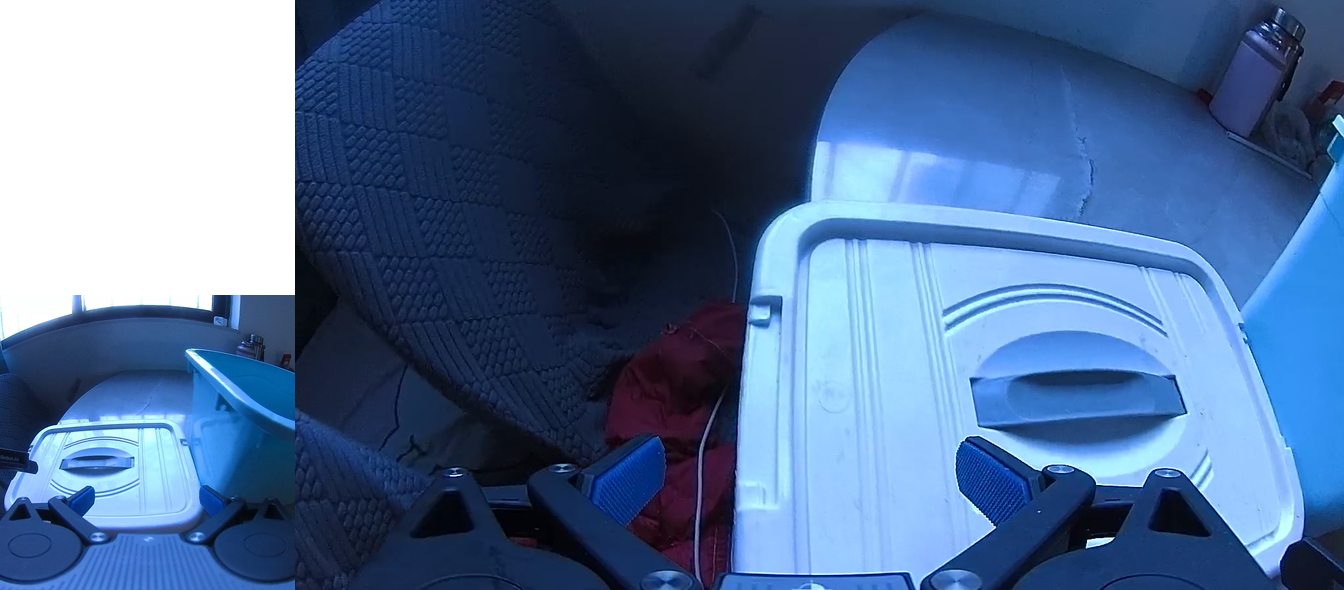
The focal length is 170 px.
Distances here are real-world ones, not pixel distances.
Give an estimate of the distance between pixel (46, 516) and pixel (158, 366). Roughly is fine. Don't use digits.
Answer:
seven hundred thirty millimetres
Give an estimate of the distance between pixel (281, 480) and pixel (190, 343). Roughly is fine. Don't use digits.
Answer:
six hundred seventy-three millimetres
Give an estimate of the distance between pixel (124, 309) and pixel (15, 488). Roughly is fine. Don't use digits.
Answer:
eight hundred thirty millimetres
what is distance of pixel (129, 476) to the camera
Roughly is fine. Don't use digits.
Answer:
two hundred seventy millimetres
